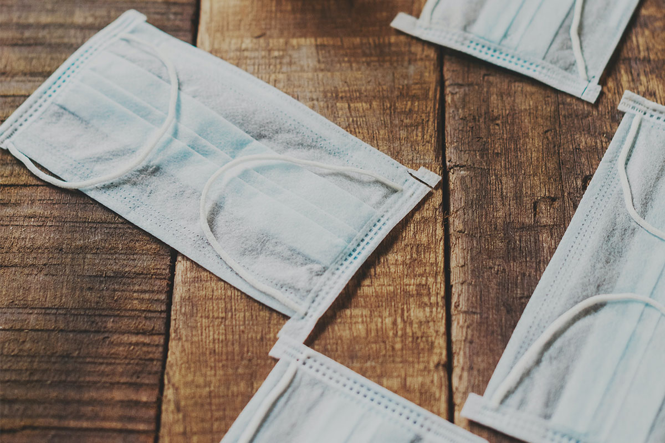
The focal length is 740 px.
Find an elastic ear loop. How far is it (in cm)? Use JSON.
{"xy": [223, 184], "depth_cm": 36.3}
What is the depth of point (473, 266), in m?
0.351
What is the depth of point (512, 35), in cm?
39.3
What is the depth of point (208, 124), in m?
0.377
